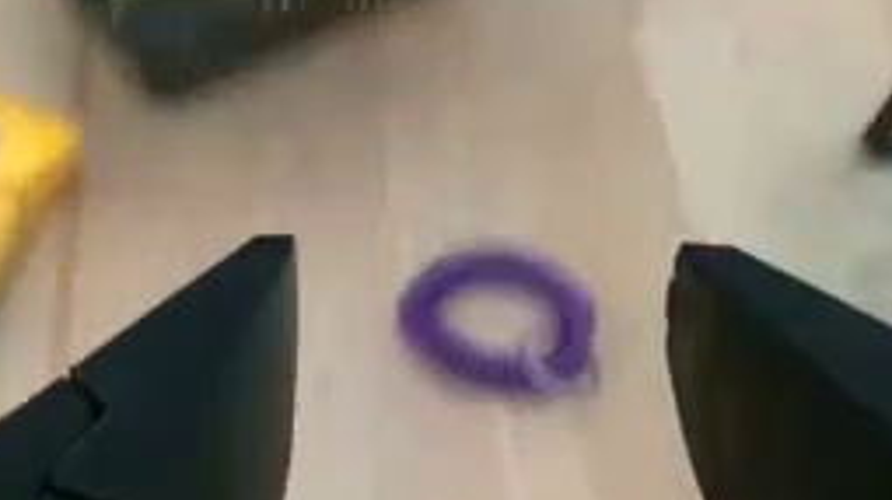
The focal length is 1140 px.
Input: Work out how far the purple coil is from the camera's viewpoint.
Output: 0.329 m
Input: I'm wondering whether the purple coil is less wide than 0.1 m. Return a boolean.
Output: true
